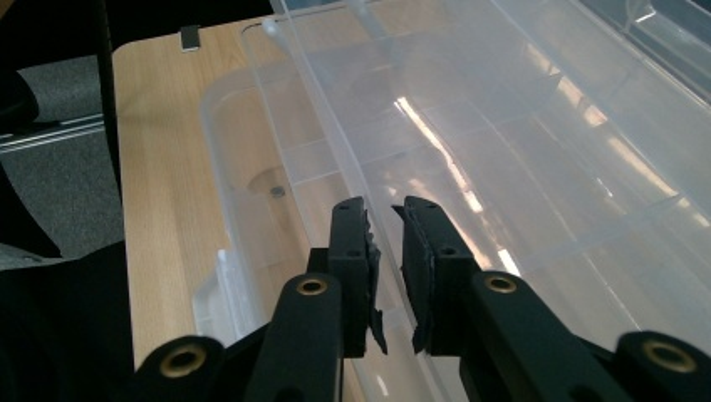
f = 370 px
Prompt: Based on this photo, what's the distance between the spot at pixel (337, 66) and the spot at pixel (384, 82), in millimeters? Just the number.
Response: 33

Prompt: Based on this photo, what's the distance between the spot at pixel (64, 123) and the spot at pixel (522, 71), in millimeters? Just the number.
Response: 1432

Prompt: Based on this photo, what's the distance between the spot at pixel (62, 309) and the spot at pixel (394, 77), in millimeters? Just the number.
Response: 345

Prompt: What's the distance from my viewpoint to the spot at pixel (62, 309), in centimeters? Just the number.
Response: 32.1

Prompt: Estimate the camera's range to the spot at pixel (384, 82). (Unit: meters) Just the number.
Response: 0.240

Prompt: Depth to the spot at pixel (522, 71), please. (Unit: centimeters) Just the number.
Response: 24.6

